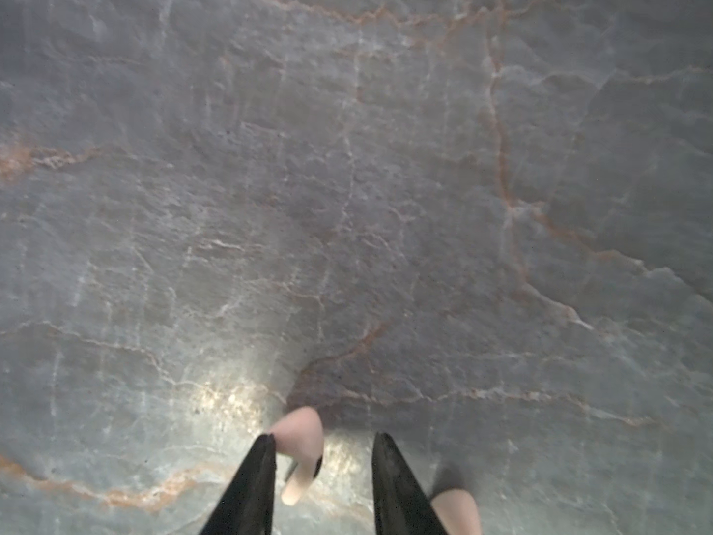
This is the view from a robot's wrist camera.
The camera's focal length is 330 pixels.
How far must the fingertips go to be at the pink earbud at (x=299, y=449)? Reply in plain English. The Euclidean distance from the gripper fingertips to the pink earbud at (x=299, y=449) is 0.8 centimetres.
